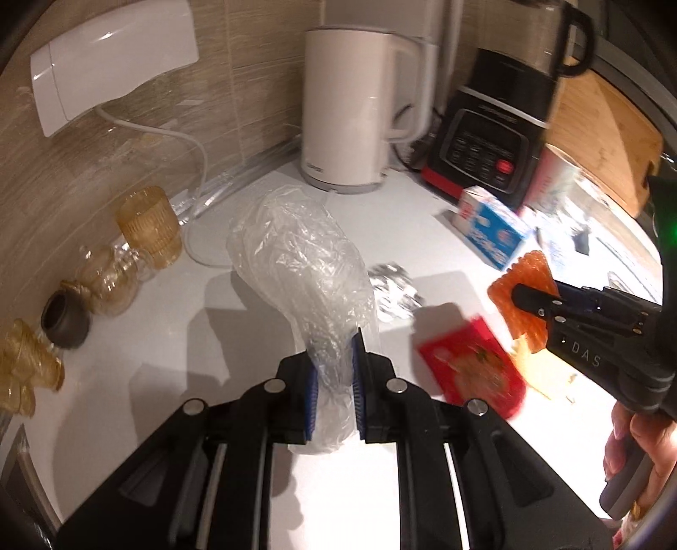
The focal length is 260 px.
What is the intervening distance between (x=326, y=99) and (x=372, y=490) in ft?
1.390

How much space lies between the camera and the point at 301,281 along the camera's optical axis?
0.387 feet

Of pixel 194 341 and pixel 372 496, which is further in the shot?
pixel 194 341

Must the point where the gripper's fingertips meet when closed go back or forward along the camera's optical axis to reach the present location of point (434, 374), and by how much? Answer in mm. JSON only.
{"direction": "forward", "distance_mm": 88}

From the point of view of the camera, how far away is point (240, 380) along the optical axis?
8.27 inches

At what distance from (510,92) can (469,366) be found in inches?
14.76

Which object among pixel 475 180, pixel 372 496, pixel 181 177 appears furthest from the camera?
pixel 475 180

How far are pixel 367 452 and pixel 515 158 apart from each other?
406 millimetres

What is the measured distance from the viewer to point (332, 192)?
1.255ft

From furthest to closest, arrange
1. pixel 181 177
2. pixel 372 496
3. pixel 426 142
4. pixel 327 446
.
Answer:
pixel 426 142
pixel 181 177
pixel 372 496
pixel 327 446

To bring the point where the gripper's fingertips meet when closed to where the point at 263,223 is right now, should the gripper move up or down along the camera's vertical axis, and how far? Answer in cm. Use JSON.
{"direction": "up", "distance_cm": 6.4}

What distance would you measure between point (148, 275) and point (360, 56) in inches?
14.75

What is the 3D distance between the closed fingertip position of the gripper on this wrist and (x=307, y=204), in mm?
81

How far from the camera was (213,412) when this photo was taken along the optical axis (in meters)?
0.068

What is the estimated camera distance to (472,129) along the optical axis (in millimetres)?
303

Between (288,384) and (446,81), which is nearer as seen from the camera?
(288,384)

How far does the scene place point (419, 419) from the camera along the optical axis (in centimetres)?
6.2

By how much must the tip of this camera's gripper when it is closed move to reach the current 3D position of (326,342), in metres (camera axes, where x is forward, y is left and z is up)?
(-0.026, 0.003, 0.008)

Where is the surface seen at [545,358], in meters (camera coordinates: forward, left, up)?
(0.220, -0.246, -0.094)

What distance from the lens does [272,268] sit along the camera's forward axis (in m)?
0.121

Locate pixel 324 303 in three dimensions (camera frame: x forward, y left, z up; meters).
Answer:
(0.114, 0.004, -0.011)

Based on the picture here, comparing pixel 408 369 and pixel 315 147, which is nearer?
pixel 408 369

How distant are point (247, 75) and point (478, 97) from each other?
339 mm

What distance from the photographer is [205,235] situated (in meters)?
0.321

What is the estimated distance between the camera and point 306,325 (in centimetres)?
10.9

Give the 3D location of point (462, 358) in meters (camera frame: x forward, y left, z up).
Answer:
(0.224, -0.125, -0.078)

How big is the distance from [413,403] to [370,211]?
1.058 feet
